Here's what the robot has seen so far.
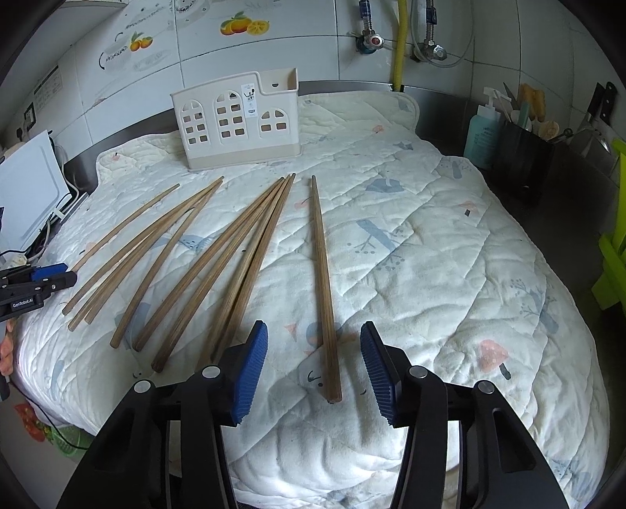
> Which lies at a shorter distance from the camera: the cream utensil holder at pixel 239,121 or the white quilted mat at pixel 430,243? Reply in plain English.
Between the white quilted mat at pixel 430,243 and the cream utensil holder at pixel 239,121, the nearer to the camera turns out to be the white quilted mat.
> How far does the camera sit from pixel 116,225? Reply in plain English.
The range from the camera to pixel 116,225 is 251 millimetres.
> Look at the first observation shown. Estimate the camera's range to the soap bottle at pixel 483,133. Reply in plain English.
Along the camera's viewing axis, the soap bottle at pixel 483,133 is 295 millimetres out.
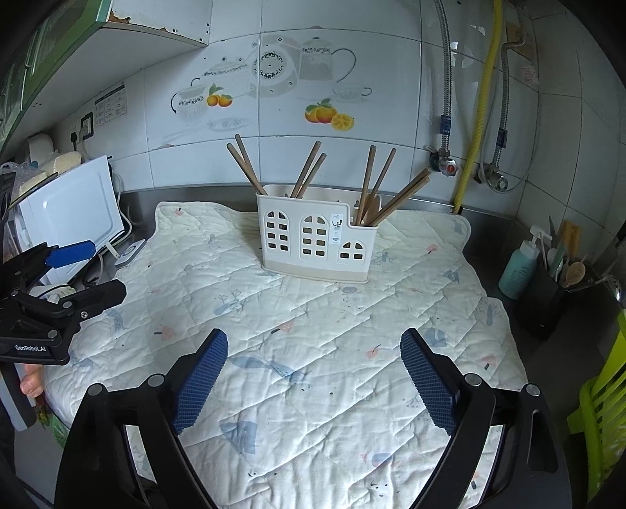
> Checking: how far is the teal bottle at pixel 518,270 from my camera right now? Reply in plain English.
In camera coordinates, the teal bottle at pixel 518,270 has a depth of 355 millimetres.
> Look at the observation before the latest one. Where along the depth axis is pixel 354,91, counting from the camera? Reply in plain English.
The range from the camera to pixel 354,91 is 380 millimetres.
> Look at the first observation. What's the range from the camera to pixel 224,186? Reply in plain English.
Along the camera's viewing axis, pixel 224,186 is 284 millimetres out.
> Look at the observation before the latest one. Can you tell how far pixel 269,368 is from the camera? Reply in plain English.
The camera's distance to pixel 269,368 comes out to 123 millimetres.
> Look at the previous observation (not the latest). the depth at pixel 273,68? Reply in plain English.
Relative to the camera, pixel 273,68 sits at a depth of 362 millimetres.
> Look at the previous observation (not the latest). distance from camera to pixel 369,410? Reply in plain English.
The camera depth at pixel 369,410 is 102 millimetres.
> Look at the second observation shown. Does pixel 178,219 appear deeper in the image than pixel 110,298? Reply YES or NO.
YES
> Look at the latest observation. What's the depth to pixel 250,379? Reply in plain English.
Seen from the camera, pixel 250,379 lies at a depth of 257 millimetres.
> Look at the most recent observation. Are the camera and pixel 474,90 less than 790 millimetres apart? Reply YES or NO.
YES
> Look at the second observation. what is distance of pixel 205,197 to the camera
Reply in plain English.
Pixel 205,197 is at a depth of 526 millimetres.
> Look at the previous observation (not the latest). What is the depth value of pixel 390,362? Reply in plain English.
The depth of pixel 390,362 is 83 millimetres.
